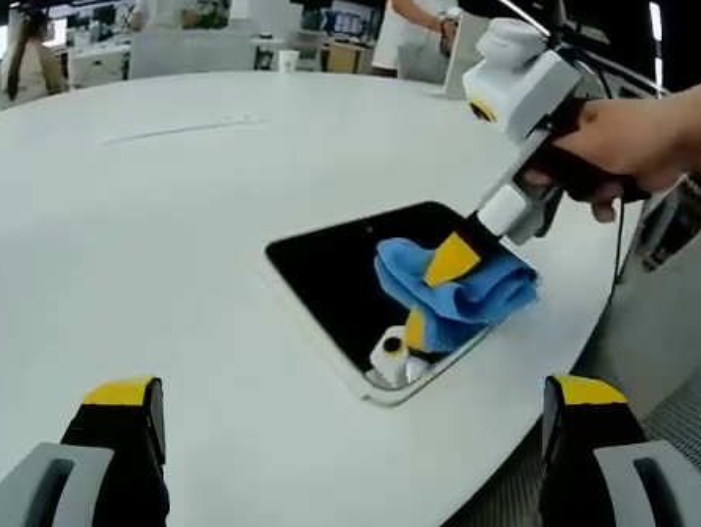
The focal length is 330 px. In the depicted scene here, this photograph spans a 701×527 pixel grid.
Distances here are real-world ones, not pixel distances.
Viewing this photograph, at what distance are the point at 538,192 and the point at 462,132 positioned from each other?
69.8cm

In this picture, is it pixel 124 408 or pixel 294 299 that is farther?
pixel 294 299

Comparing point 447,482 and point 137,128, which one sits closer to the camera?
point 447,482

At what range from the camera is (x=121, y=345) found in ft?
0.60

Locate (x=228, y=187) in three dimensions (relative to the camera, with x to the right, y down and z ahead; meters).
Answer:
(-0.144, -0.088, 0.366)

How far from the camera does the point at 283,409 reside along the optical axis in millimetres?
179

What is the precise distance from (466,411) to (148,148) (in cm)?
53.0

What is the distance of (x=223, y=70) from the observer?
106.8cm

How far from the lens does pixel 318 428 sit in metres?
0.17

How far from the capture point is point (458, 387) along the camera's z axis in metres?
0.21

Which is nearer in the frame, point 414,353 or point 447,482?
point 447,482

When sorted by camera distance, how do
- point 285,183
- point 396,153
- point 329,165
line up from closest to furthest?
point 285,183
point 329,165
point 396,153

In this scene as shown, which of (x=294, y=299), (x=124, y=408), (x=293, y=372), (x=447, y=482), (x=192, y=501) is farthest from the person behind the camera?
(x=294, y=299)

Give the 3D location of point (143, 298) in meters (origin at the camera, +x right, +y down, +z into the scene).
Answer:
(-0.157, 0.028, 0.217)

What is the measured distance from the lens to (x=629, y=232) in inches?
21.33

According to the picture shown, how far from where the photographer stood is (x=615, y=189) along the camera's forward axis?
0.18m

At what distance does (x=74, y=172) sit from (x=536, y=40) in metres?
0.55

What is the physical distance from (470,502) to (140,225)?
35.4 cm

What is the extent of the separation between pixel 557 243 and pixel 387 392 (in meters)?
0.37

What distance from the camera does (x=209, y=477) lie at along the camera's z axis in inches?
5.39

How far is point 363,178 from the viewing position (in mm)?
444

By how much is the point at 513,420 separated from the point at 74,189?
0.52 m

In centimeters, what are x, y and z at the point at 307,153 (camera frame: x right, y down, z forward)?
(-6.6, -16.9, 48.9)
